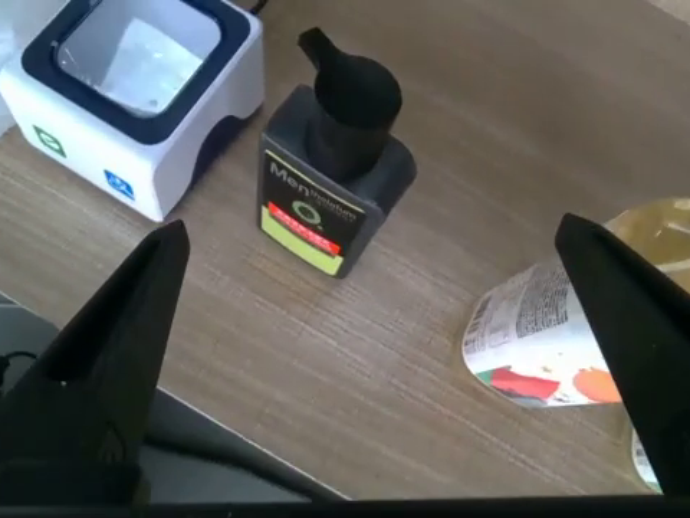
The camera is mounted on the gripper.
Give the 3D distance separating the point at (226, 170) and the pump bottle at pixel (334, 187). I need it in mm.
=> 119 millimeters
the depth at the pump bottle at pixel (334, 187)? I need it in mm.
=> 201 millimeters
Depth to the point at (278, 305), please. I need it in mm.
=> 275 millimeters
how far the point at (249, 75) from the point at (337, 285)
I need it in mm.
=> 133 millimeters
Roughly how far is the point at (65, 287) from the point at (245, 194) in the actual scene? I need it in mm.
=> 114 millimeters
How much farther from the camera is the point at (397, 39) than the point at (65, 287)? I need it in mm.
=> 106 millimeters
